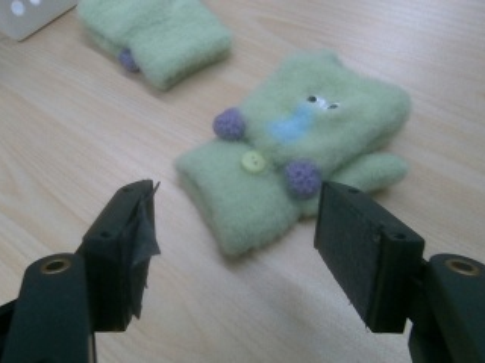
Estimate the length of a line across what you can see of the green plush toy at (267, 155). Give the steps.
Actual span ≈ 11.4 cm
Edge pixels: (189, 193), (402, 91)
Apparent span = √((402 − 189)² + (193 − 91)²) = 236 px
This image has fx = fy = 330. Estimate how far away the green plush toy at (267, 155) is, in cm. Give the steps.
Depth = focal length × actual span ÷ apparent span = 330 × 11.4 ÷ 236 = 15.9 cm
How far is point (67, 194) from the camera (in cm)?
17.3
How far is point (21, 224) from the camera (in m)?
0.167
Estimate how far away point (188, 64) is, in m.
0.203
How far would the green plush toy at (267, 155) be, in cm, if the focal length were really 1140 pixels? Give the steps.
Depth = focal length × actual span ÷ apparent span = 1140 × 11.4 ÷ 236 = 55.1 cm
